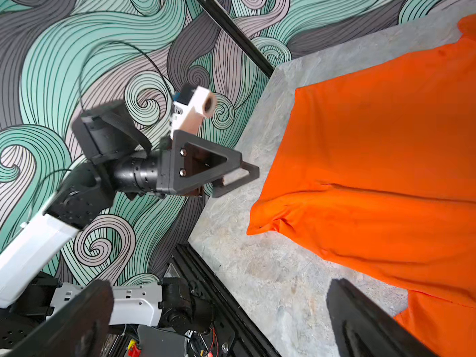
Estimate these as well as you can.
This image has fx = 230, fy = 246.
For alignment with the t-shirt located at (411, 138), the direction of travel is right.
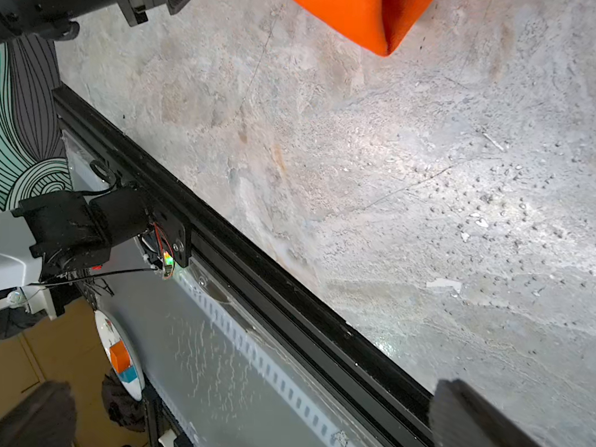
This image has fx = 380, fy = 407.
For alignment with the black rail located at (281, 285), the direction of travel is right.
